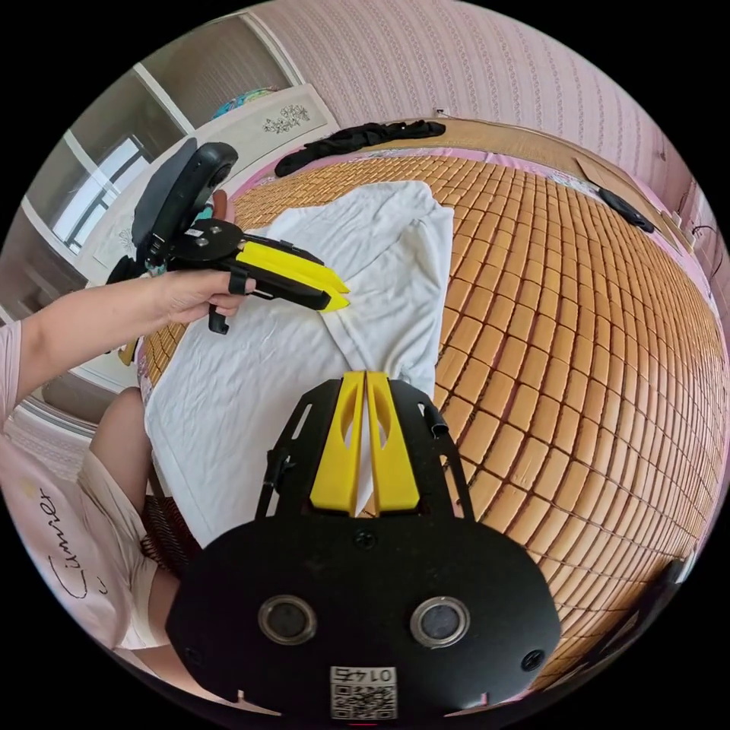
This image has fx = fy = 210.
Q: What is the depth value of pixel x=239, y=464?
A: 19.2 cm.
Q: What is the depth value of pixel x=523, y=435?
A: 13.1 cm.
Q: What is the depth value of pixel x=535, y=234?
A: 19.0 cm.
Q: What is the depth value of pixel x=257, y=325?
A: 25.9 cm.
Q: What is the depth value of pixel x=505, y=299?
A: 17.4 cm.
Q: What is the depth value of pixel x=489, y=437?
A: 13.9 cm.
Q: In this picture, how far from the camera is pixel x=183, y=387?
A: 27.0 cm.
